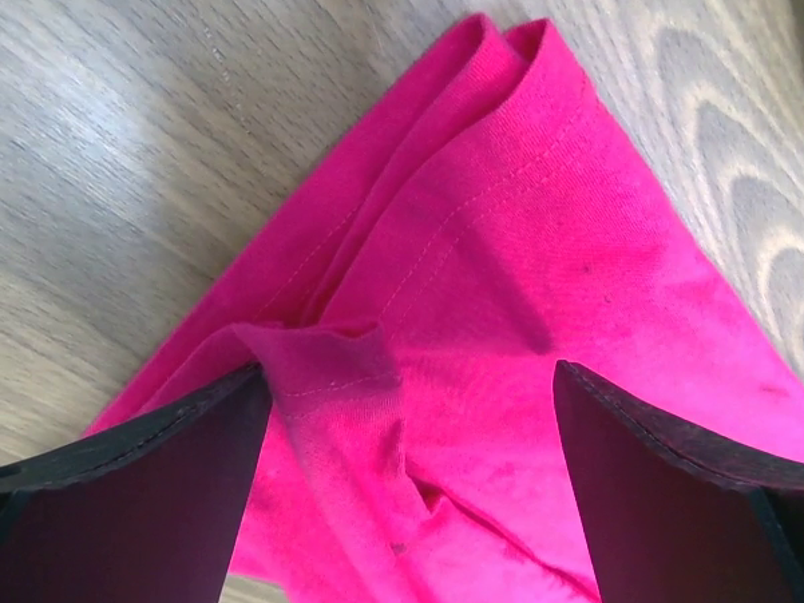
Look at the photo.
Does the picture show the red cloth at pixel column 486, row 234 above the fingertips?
yes

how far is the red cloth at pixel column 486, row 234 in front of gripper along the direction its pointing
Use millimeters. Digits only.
21

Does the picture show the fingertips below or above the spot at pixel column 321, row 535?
above

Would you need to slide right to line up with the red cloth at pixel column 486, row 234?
yes

